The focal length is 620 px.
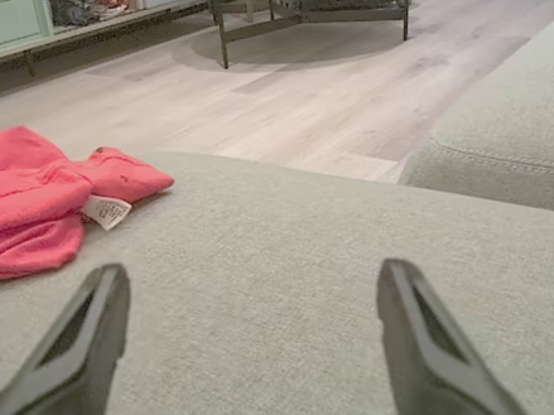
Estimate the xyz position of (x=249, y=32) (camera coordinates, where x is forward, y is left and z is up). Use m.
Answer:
(2.462, 0.111, 0.685)

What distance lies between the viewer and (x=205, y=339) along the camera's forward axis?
1.003 feet

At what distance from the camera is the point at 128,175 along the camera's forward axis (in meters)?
0.451

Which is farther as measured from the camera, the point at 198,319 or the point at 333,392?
the point at 198,319

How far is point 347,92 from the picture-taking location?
1927 millimetres

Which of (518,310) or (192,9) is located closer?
(518,310)

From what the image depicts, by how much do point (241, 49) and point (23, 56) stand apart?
3.051 ft

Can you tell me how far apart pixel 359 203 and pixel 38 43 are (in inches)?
83.74

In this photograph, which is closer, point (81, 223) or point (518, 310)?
point (518, 310)

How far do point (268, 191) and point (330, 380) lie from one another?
0.225 meters

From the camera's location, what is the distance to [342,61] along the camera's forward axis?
2235 millimetres

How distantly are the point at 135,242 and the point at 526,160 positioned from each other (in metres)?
0.376

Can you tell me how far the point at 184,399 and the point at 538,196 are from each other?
421 millimetres

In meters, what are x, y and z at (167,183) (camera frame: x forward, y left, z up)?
(0.482, 0.086, 0.018)

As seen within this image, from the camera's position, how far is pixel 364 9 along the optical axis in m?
2.869

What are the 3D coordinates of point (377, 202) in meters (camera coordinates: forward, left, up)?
(0.446, -0.071, 0.003)

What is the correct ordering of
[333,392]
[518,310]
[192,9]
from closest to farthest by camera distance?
[333,392]
[518,310]
[192,9]

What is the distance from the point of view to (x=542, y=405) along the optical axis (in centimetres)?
24.9

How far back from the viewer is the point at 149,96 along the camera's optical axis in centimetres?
206.6

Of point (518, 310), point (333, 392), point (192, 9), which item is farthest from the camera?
point (192, 9)

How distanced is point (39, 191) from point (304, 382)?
239 millimetres

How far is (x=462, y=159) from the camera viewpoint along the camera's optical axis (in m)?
0.620

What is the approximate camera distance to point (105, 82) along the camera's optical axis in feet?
7.450
